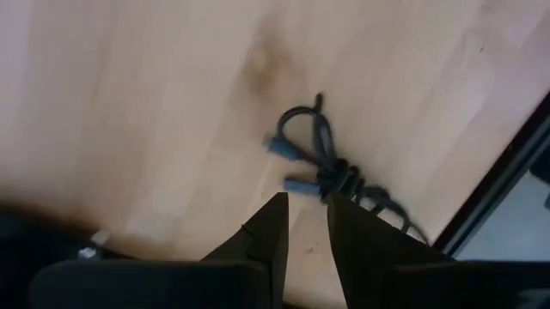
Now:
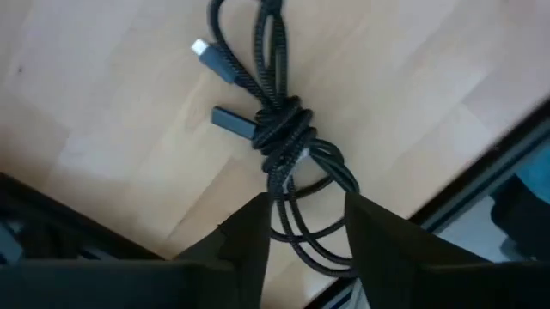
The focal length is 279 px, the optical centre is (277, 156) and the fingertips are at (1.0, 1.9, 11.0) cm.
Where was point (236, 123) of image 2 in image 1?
[303, 187]
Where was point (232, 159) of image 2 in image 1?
[304, 210]
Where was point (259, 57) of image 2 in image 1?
[312, 141]
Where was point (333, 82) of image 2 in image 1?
[367, 139]
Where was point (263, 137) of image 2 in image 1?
[326, 194]
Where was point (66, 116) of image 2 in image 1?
[179, 209]
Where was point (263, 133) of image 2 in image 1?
[326, 191]
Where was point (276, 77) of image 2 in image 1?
[325, 149]
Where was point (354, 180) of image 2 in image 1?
[402, 206]
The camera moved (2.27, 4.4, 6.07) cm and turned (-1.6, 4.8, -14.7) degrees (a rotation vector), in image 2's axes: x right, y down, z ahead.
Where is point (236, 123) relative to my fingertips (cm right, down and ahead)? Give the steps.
Same point in image 1: (303, 187)
Lens distortion: small
With the camera's turn undone = (303, 187) rotated by (1.6, -4.8, 14.7) degrees = (272, 182)
Disparity in y = 182 - 123 = 59 px
Pixels from centre = 182 - 156 = 26 px
Depth = (focal length * move down - pixels from centre * move ahead) / disparity = (279 * 4.4 - 26 * 6.07) / 59 = (1227.6 - 157.82) / 59 = 1069.78 / 59 = 18.1 cm
Right of the camera = (x - centre x) * depth / focal length = (236 - 277) * 18.1 / 279 = -2.7 cm
Down from the camera = (y - centre y) * depth / focal length = (123 - 156) * 18.1 / 279 = -2.1 cm
From the fingertips = (right, down, depth) - fingertips = (-2.7, -2.1, 18.1) - (1.0, 1.9, 11.0) = (-3.7, -4.0, 7.1) cm
Would the fingertips close on that exact spot? no
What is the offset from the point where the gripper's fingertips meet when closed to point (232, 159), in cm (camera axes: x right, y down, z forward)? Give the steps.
Same point in image 1: (304, 210)
Lens distortion: small
With the camera's turn undone = (304, 210) rotated by (1.6, -4.8, 14.7) degrees = (267, 204)
Disparity in y = 204 - 159 = 45 px
Pixels from centre = 204 - 156 = 48 px
Depth = (focal length * move down - pixels from centre * move ahead) / disparity = (279 * 4.4 - 48 * 6.07) / 45 = (1227.6 - 291.36) / 45 = 936.24 / 45 = 20.8 cm
Right of the camera = (x - centre x) * depth / focal length = (232 - 277) * 20.8 / 279 = -3.4 cm
Down from the camera = (y - centre y) * depth / focal length = (159 - 156) * 20.8 / 279 = 0.2 cm
From the fingertips = (right, down, depth) - fingertips = (-3.4, 0.2, 20.8) - (1.0, 1.9, 11.0) = (-4.4, -1.7, 9.8) cm
Would the fingertips close on that exact spot? no
